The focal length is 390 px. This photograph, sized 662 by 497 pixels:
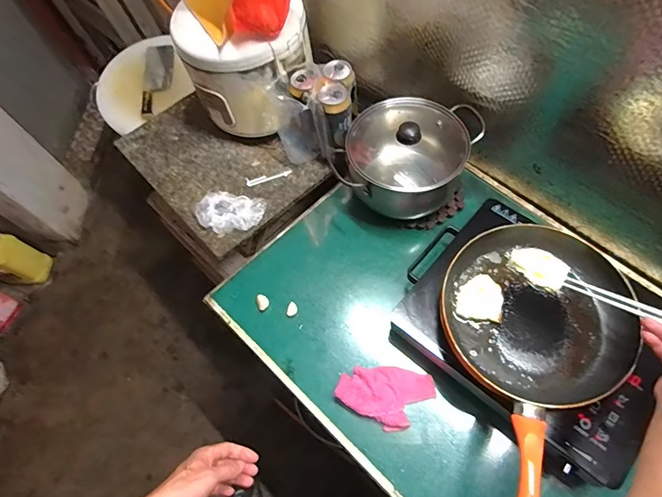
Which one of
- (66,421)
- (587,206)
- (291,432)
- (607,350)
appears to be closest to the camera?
(607,350)

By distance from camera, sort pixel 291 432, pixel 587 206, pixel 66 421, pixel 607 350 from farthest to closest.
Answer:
pixel 66 421, pixel 291 432, pixel 587 206, pixel 607 350

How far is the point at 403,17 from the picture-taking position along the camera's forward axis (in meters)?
0.763

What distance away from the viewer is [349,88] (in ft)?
2.612

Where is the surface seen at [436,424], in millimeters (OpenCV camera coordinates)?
(173, 287, 607)

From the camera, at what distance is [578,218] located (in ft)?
2.451

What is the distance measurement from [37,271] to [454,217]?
5.831 ft

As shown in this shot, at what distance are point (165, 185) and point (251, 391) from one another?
810 mm

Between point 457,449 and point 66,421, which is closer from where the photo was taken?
point 457,449

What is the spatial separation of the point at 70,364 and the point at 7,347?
300 mm

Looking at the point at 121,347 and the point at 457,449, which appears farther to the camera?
the point at 121,347

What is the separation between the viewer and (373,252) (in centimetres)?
76.0

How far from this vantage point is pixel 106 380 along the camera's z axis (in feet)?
5.215

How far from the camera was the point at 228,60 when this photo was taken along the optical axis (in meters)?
0.765

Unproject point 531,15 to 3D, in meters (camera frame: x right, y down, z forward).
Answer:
(0.294, -0.336, 0.580)

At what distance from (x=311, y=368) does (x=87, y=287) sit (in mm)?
1439

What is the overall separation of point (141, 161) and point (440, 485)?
94.2cm

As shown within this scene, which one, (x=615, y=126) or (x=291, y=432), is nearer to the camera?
(x=615, y=126)

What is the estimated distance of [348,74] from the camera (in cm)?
79.9

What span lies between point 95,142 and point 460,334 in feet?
7.036

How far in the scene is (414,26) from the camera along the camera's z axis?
29.55 inches

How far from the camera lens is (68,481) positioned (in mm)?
1406

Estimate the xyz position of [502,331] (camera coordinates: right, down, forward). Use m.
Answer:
(0.272, 0.133, 0.593)
